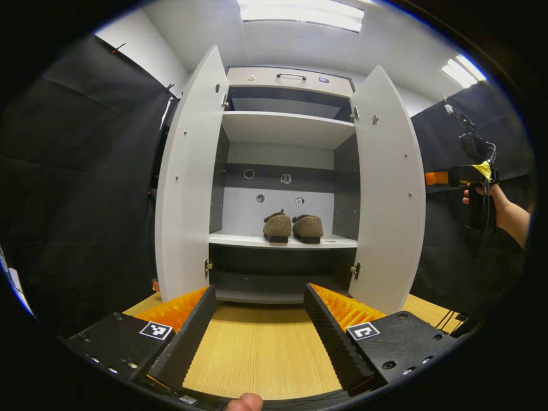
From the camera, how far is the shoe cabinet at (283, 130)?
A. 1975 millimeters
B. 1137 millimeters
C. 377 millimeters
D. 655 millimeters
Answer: D
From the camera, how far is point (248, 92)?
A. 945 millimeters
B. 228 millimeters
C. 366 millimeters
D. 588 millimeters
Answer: D
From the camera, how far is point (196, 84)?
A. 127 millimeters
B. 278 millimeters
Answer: B
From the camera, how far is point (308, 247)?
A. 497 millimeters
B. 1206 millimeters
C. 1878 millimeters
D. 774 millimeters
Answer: A
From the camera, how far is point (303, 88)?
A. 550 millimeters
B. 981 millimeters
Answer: A
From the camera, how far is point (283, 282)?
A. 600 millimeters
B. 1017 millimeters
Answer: A
